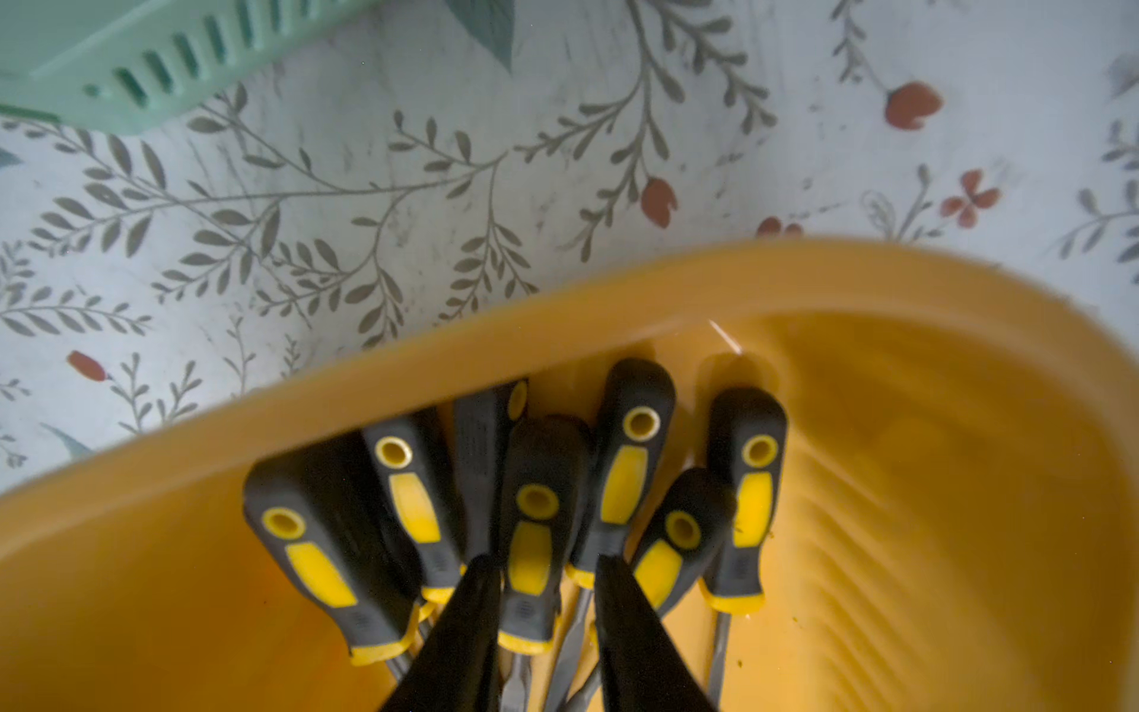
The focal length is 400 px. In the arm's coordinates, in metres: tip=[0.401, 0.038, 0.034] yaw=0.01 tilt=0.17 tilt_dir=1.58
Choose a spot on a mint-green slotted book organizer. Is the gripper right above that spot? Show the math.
Mint-green slotted book organizer: at (108, 65)
Going straight down, the gripper lands at: (554, 576)
Error right in the image ≈ -0.078 m
Error up in the image ≈ 0.099 m
Image right, in the arm's axes = (cos(yaw), sin(yaw)) = (cos(0.01), sin(0.01)) = (1.000, 0.010)
Image up, in the arm's axes = (-sin(yaw), cos(yaw)) = (-0.010, 1.000)
Move = error right × image right + error up × image up = -0.078 × (1.000, 0.010) + 0.099 × (-0.010, 1.000) = (-0.079, 0.098) m
New position = tip + move = (0.401, 0.038) + (-0.079, 0.098) = (0.322, 0.136) m
Length of the move = √((-0.079)² + 0.098²) = 0.126 m
Lined up (within 0.02 m)? 0.126 ≥ 0.02, so no
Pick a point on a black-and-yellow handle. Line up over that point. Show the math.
Black-and-yellow handle: at (638, 404)
Going straight down, the gripper lands at: (554, 576)
Error right in the image ≈ 0.018 m
Error up in the image ≈ 0.038 m
Image right, in the arm's axes = (cos(yaw), sin(yaw)) = (cos(0.01), sin(0.01)) = (1.000, 0.010)
Image up, in the arm's axes = (-sin(yaw), cos(yaw)) = (-0.010, 1.000)
Move = error right × image right + error up × image up = 0.018 × (1.000, 0.010) + 0.038 × (-0.010, 1.000) = (0.018, 0.038) m
New position = tip + move = (0.401, 0.038) + (0.018, 0.038) = (0.419, 0.076) m
Length of the move = √(0.018² + 0.038²) = 0.042 m
Lined up before the move (within 0.02 m)? 0.042 ≥ 0.02, so no
